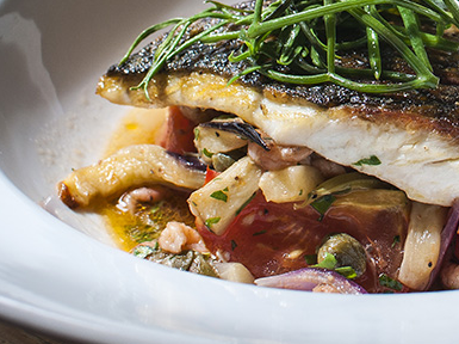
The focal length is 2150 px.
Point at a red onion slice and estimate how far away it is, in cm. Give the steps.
Location: (312, 282)
Endpoints: (258, 278), (365, 289)
Span in the image = sqrt((365 - 258)^2 + (289 - 278)^2) = 108 px
Real span ≈ 2.7 cm
Depth = focal length * real span / span in the image = 2150 * 2.7 / 108 = 53.8 cm
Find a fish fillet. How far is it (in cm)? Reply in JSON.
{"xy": [413, 130], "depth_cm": 53.3}
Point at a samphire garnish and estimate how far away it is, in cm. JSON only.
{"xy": [341, 19], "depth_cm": 56.0}
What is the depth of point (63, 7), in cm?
61.0
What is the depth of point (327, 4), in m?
0.551
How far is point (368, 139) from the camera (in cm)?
53.3
